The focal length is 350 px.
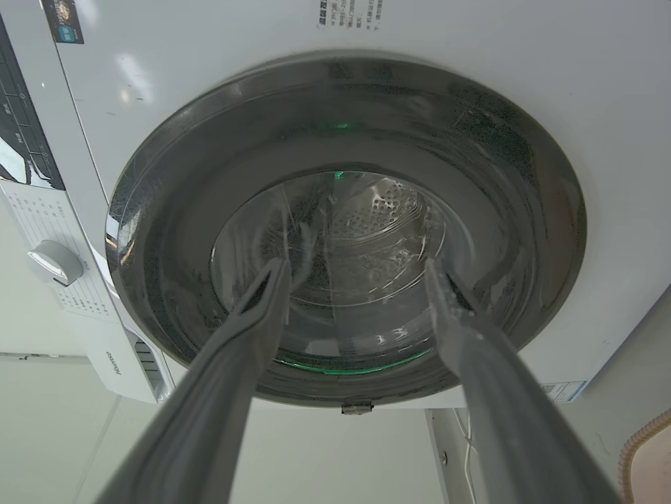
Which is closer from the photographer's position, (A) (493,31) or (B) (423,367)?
(A) (493,31)

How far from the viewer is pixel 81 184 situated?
357 mm

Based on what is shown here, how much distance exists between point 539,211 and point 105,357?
2.051 feet

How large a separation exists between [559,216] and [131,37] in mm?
399

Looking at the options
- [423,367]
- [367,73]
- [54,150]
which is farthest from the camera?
[423,367]

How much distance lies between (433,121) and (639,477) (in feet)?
1.540

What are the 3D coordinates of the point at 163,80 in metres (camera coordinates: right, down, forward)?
(-0.139, -0.138, 0.280)

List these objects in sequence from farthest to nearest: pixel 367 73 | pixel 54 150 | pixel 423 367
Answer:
pixel 423 367 > pixel 54 150 > pixel 367 73

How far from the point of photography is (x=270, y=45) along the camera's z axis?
26.5 cm

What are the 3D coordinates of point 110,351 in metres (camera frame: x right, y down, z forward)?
(-0.339, 0.151, 0.529)

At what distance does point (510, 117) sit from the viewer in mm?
267

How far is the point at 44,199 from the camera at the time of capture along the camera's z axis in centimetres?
37.9

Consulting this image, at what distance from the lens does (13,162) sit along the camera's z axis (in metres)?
0.354

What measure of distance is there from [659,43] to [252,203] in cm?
39.9

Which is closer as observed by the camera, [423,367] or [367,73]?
[367,73]

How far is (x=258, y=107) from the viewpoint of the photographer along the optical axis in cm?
25.1

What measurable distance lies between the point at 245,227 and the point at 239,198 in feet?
0.231

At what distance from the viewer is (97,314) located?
482 mm

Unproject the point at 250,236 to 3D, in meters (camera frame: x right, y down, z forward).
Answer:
(-0.096, -0.017, 0.394)

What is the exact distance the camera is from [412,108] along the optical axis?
0.253m

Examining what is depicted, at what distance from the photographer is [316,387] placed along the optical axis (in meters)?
0.506

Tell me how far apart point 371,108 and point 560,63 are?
0.174 m

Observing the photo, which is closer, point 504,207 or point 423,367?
point 504,207
